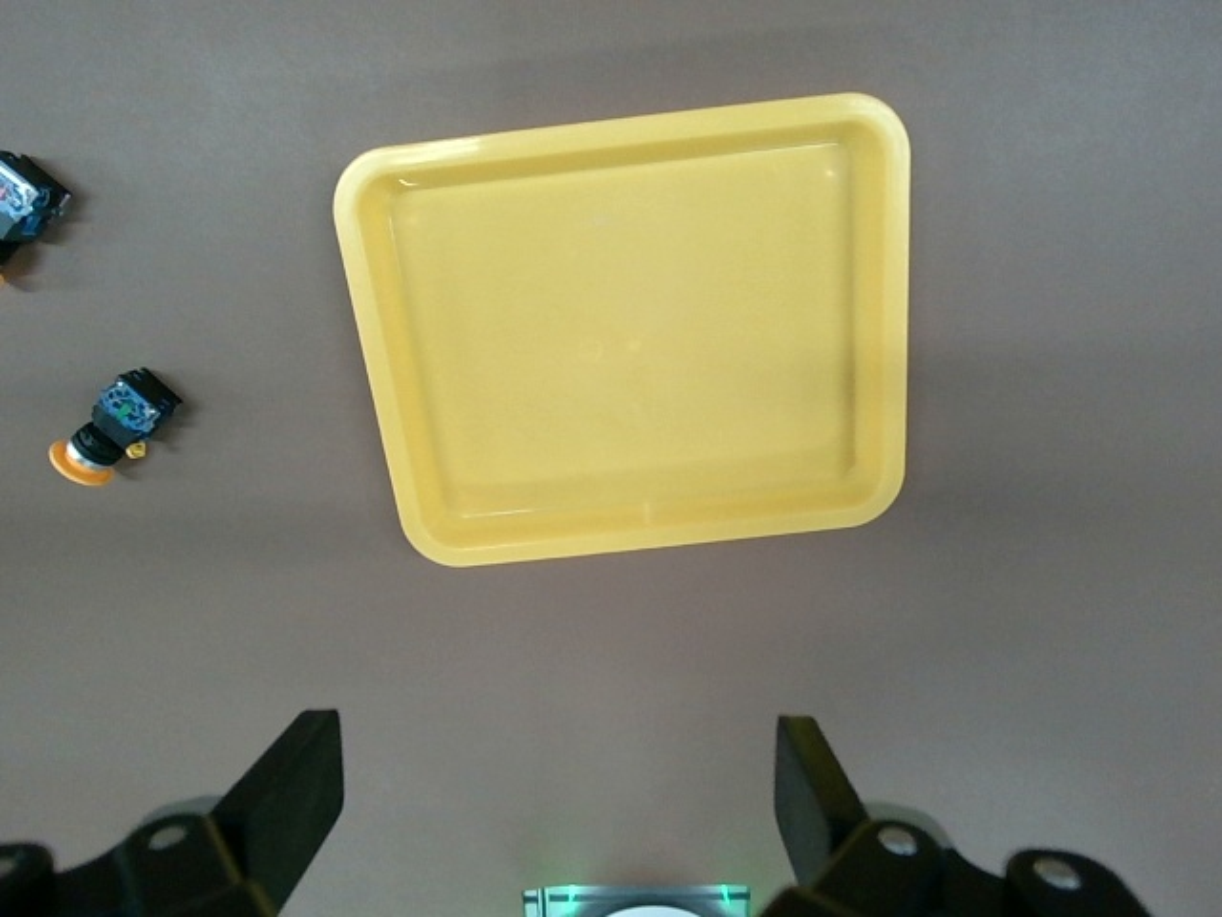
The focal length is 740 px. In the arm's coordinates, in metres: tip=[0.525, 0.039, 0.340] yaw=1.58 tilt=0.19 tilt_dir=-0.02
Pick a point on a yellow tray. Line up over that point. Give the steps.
Yellow tray: at (634, 323)
Where the gripper would land: (595, 396)
Gap right in the image ≈ 0.026 m
Gap up in the image ≈ 0.048 m
Image right, in the arm's axes = (cos(yaw), sin(yaw)) = (cos(1.58), sin(1.58)) = (-0.009, 1.000)
Image up, in the arm's axes = (-sin(yaw), cos(yaw)) = (-1.000, -0.009)
Move = gap right · image right + gap up · image up = 0.026 · (-0.009, 1.000) + 0.048 · (-1.000, -0.009) = (-0.048, 0.026) m
New position = tip + move = (0.525, 0.039) + (-0.048, 0.026) = (0.477, 0.065) m
Distance to move = √((-0.048)² + 0.026²) = 0.055 m
Already lined up (within 0.02 m)? 0.055 ≥ 0.02, so no
